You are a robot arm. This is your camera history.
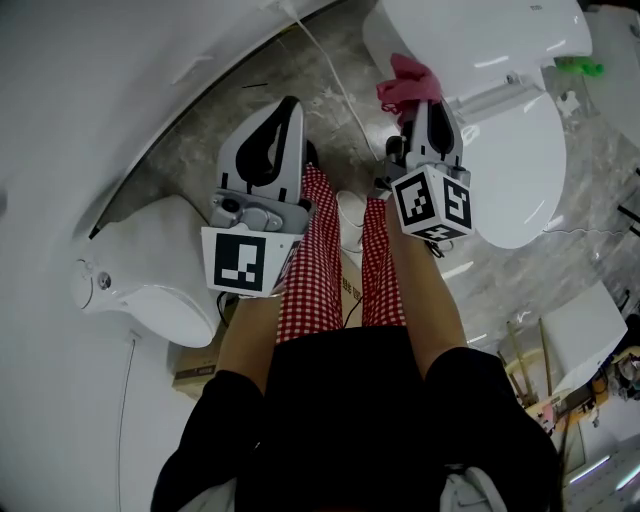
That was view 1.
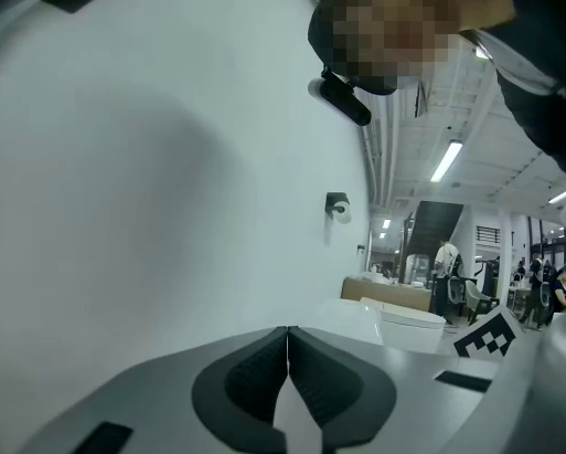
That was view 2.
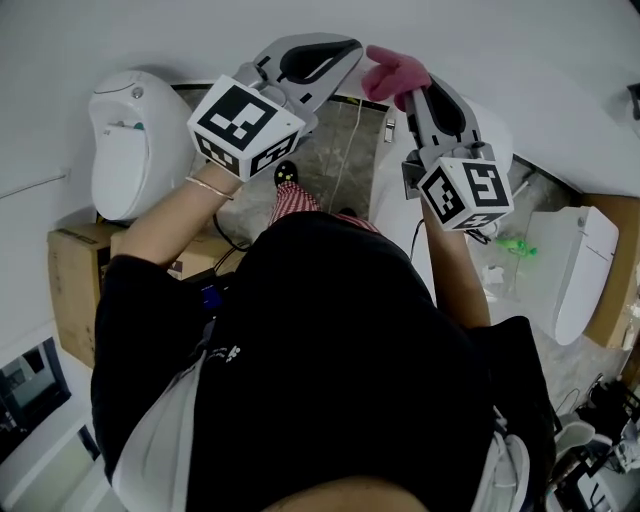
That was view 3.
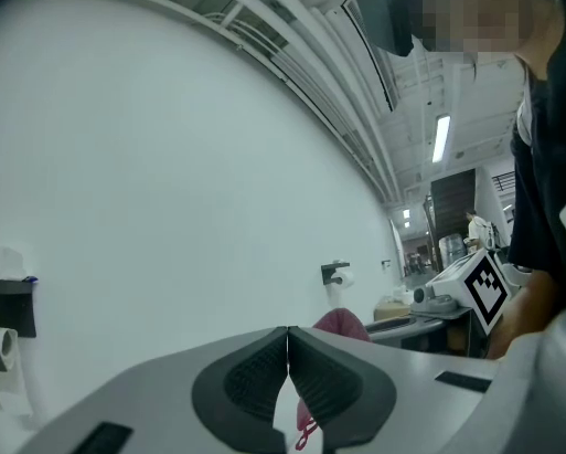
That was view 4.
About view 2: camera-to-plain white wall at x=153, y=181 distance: 0.19 m
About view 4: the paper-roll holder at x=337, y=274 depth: 0.75 m
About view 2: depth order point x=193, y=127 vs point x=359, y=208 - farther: point x=359, y=208
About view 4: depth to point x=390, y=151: 2.52 m
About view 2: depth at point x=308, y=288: 0.69 m
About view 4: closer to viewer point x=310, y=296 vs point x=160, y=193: point x=160, y=193
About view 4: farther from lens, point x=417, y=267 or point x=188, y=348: point x=417, y=267
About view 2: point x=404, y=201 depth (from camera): 3.79 m
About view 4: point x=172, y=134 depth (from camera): 0.42 m
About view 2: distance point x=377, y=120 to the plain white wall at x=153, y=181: 2.48 m
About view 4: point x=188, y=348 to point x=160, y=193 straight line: 0.37 m
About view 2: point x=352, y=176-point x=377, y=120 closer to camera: point x=352, y=176
